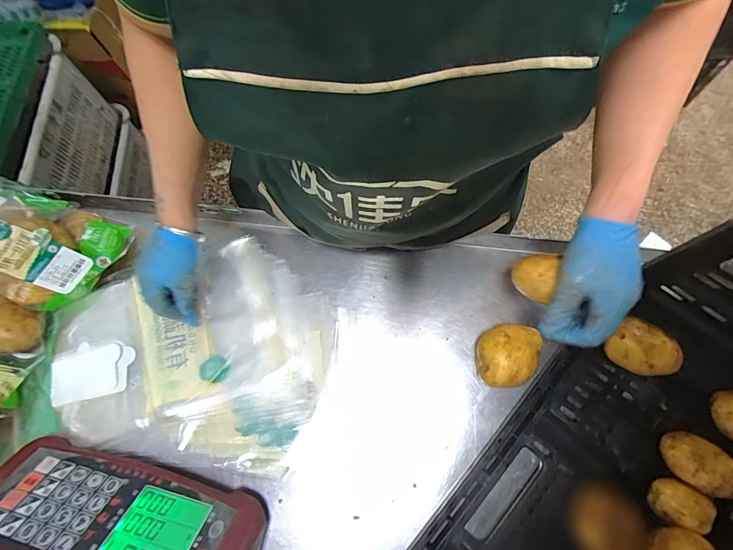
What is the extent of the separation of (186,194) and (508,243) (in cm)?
40.5

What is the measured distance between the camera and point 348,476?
431mm

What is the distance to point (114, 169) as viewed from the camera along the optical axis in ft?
3.991

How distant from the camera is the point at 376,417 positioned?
451mm

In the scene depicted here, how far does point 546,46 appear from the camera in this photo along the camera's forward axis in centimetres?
19.7

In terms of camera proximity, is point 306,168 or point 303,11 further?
point 306,168

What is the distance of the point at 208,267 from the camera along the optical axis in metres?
0.500

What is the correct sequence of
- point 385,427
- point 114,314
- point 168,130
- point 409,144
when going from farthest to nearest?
point 114,314
point 385,427
point 168,130
point 409,144

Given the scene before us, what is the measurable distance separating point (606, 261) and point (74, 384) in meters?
0.623

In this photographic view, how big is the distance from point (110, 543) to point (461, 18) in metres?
0.542

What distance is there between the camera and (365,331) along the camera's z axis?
484 millimetres

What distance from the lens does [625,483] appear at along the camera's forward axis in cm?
37.9

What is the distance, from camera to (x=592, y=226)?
0.321m

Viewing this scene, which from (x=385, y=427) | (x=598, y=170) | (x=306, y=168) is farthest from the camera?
(x=385, y=427)

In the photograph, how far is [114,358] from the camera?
1.557 ft

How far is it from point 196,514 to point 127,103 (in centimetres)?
151.0

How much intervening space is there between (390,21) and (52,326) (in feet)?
1.882

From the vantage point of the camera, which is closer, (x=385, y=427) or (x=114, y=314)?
(x=385, y=427)

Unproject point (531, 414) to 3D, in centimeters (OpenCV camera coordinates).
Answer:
(19.6, 16.6, 41.8)

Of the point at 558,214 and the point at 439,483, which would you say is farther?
the point at 558,214

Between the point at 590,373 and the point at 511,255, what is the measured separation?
176 mm

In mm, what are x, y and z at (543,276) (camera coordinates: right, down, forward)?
(175, 2, 355)

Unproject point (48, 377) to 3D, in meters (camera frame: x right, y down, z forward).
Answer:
(-0.417, 0.136, 0.477)
